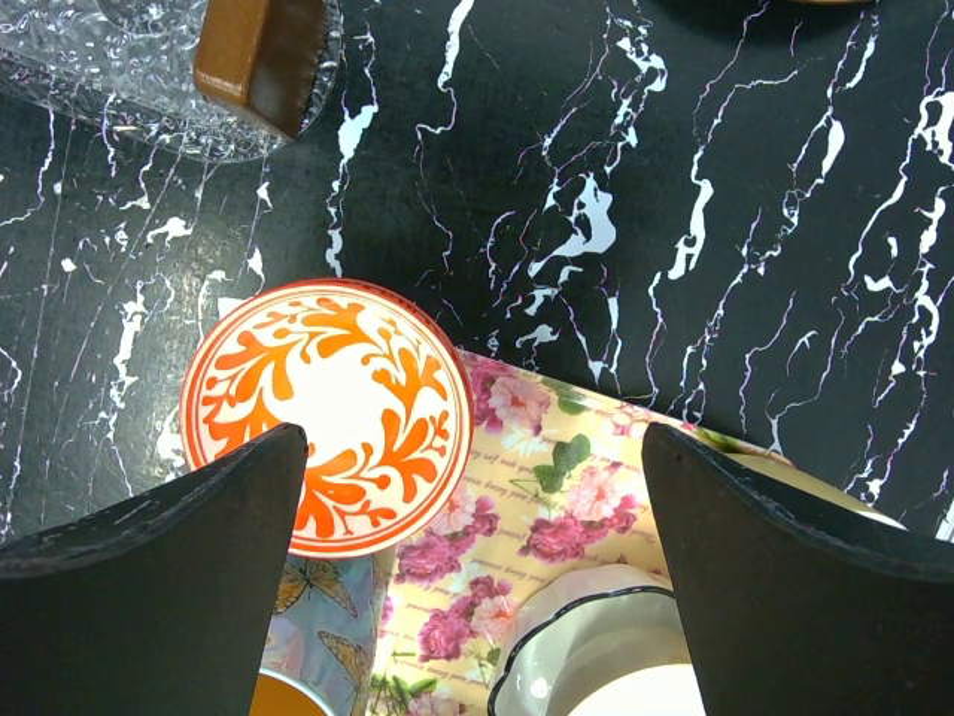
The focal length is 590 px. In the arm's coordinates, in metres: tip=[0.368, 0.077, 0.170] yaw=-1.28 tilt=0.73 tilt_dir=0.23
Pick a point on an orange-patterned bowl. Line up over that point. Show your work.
Orange-patterned bowl: at (339, 358)
Going straight down, the gripper lands at: (466, 383)
Gap right in the image: about -0.058 m
Gap up in the image: about 0.005 m
Image right, in the arm's axes = (cos(yaw), sin(yaw)) = (cos(-1.28), sin(-1.28)) = (0.287, -0.958)
Image up, in the arm's axes = (-sin(yaw), cos(yaw)) = (0.958, 0.287)
Move = gap right * image right + gap up * image up = -0.058 * (0.287, -0.958) + 0.005 * (0.958, 0.287) = (-0.012, 0.057) m
New position = tip + move = (0.368, 0.077) + (-0.012, 0.057) = (0.356, 0.134) m
Length of the move = sqrt((-0.012)^2 + 0.057^2) = 0.058 m
Lined up before moving (within 0.02 m)? 0.058 >= 0.02, so no
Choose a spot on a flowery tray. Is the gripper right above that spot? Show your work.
Flowery tray: at (552, 500)
Going straight down, the gripper lands at: (466, 383)
Gap right in the image: about 0.049 m
Gap up in the image: about -0.078 m
Image right, in the arm's axes = (cos(yaw), sin(yaw)) = (cos(-1.28), sin(-1.28)) = (0.287, -0.958)
Image up, in the arm's axes = (-sin(yaw), cos(yaw)) = (0.958, 0.287)
Move = gap right * image right + gap up * image up = 0.049 * (0.287, -0.958) + (-0.078) * (0.958, 0.287) = (-0.061, -0.069) m
New position = tip + move = (0.368, 0.077) + (-0.061, -0.069) = (0.307, 0.008) m
Length of the move = sqrt((-0.061)^2 + (-0.069)^2) = 0.092 m
Lined up (within 0.02 m)? 0.092 >= 0.02, so no
